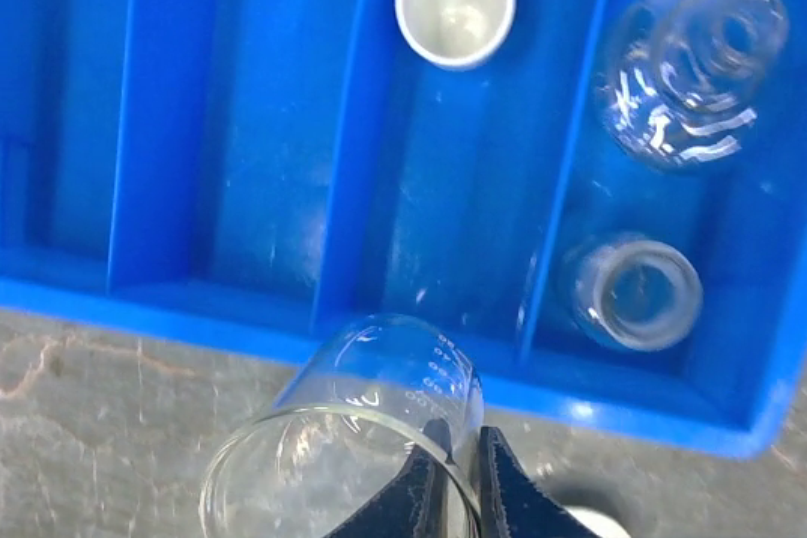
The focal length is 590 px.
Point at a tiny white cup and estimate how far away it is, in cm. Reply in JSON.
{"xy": [454, 30], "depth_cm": 25.0}
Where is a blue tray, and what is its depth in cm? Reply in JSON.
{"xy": [241, 173], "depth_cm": 27.3}
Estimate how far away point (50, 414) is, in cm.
30.4
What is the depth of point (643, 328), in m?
0.202
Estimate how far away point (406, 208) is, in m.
0.273
